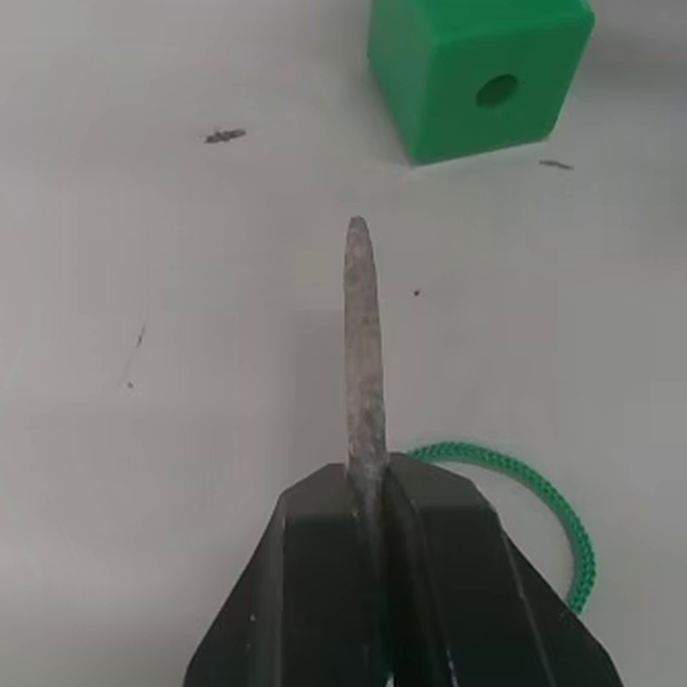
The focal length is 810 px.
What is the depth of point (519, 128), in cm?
15.6
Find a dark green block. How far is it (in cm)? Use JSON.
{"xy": [478, 42], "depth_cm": 13.6}
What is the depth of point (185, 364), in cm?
14.1
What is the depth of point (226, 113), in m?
0.166
